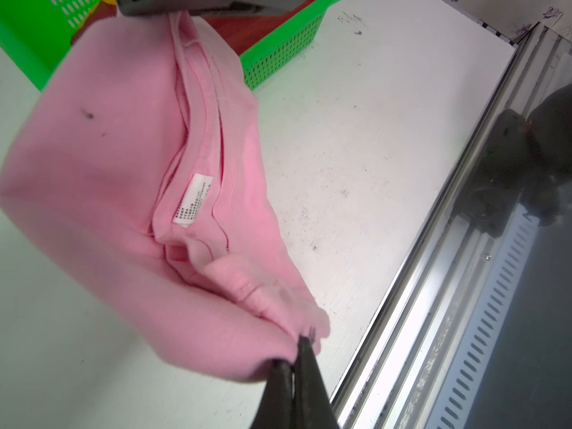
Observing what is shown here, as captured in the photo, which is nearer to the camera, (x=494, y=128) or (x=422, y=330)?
(x=422, y=330)

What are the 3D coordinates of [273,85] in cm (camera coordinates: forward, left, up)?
(35.7, 1.8, 18.0)

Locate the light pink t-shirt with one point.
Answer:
(105, 178)

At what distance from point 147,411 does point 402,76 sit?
53.6cm

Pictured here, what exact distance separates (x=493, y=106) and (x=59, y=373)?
685mm

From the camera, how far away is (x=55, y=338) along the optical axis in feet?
0.889

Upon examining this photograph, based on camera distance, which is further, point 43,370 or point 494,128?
point 494,128

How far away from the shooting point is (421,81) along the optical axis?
1.251 feet

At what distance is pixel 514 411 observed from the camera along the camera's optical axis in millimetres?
282

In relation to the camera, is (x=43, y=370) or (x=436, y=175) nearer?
(x=43, y=370)

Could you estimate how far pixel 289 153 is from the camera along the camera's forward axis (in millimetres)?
335

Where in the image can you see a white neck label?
(194, 198)

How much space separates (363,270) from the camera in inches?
12.16

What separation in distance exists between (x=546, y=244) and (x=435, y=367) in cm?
24.1

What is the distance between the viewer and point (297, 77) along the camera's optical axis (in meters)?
0.363

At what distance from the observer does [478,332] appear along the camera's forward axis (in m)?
0.301

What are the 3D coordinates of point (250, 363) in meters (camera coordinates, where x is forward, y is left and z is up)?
(0.083, 0.012, -0.047)

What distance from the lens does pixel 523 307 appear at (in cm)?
31.1

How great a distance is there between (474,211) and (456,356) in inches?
7.25
